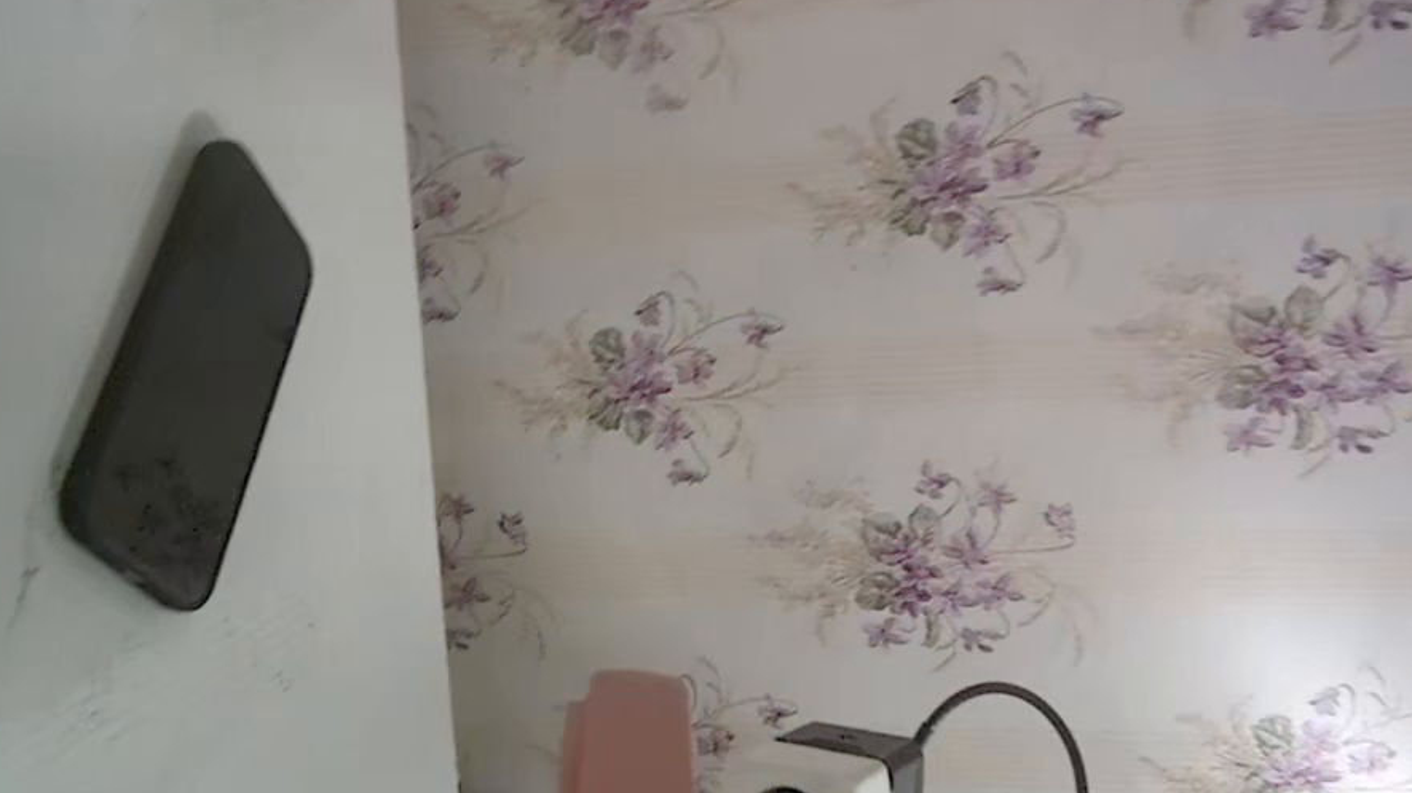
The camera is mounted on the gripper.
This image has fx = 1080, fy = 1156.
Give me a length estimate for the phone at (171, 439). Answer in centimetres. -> Roughly 15.3 centimetres
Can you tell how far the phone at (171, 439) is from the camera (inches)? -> Roughly 14.3 inches
